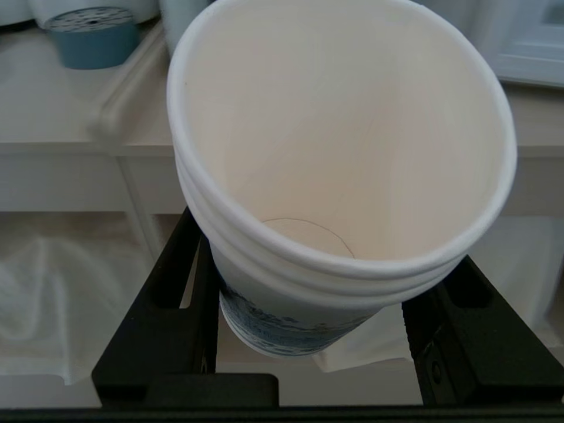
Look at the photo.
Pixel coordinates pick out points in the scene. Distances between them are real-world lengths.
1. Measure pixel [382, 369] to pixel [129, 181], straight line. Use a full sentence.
The distance from pixel [382, 369] to pixel [129, 181] is 57.8 cm.
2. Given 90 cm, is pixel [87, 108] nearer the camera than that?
Yes.
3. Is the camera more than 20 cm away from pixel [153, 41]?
Yes.
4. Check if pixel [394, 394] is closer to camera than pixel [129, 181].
No.
